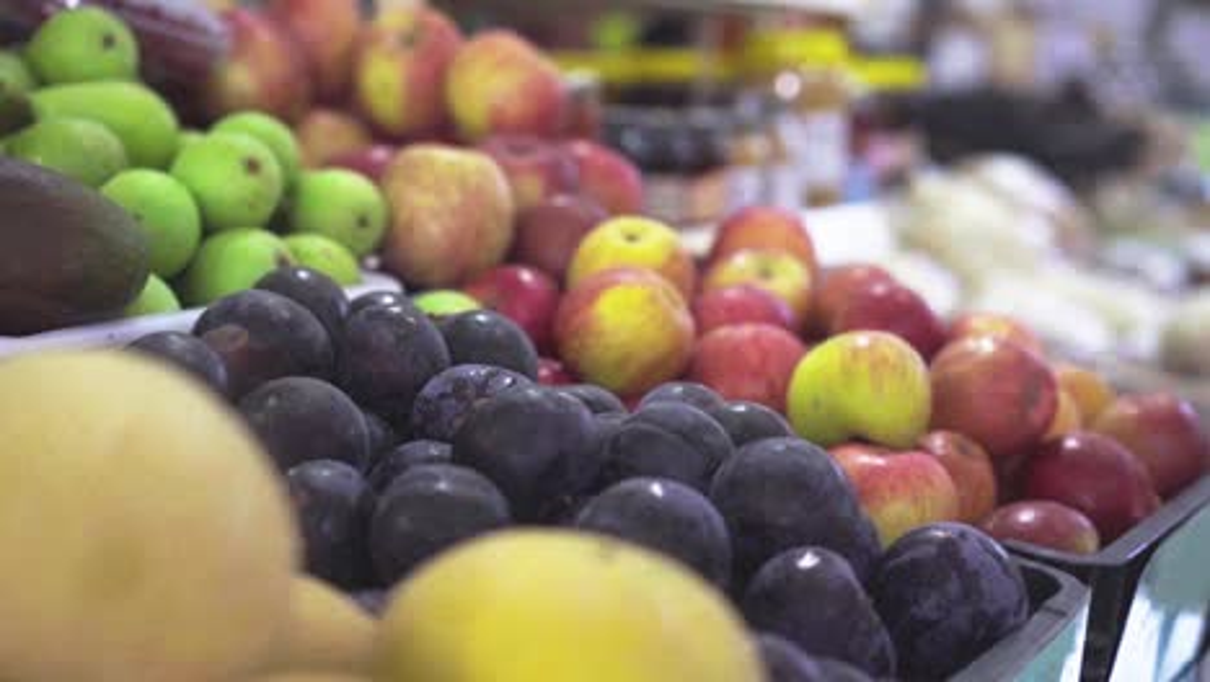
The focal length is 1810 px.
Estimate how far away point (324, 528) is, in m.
0.611
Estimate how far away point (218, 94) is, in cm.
105.3
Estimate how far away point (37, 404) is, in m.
0.525
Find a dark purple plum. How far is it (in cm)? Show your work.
Position in the image: (789, 505)
Opposite edges: (714, 476), (877, 541)
Size in the image = sqrt((877 - 714)^2 + (541 - 476)^2) = 175 px
True size: about 6.2 cm
Depth = focal length * true size / size in the image = 1810 * 6.2 / 175 = 64.1 cm
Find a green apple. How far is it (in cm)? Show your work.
Position in the image: (862, 391)
Opposite edges: (787, 393), (929, 388)
Size in the image = sqrt((929 - 787)^2 + (393 - 388)^2) = 142 px
True size: about 6.4 cm
Depth = focal length * true size / size in the image = 1810 * 6.4 / 142 = 81.6 cm
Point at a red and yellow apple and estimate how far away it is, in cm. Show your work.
Position in the image: (445, 215)
Opposite edges: (443, 285), (445, 148)
Size in the image = sqrt((445 - 443)^2 + (285 - 148)^2) = 137 px
True size: about 7.4 cm
Depth = focal length * true size / size in the image = 1810 * 7.4 / 137 = 97.8 cm
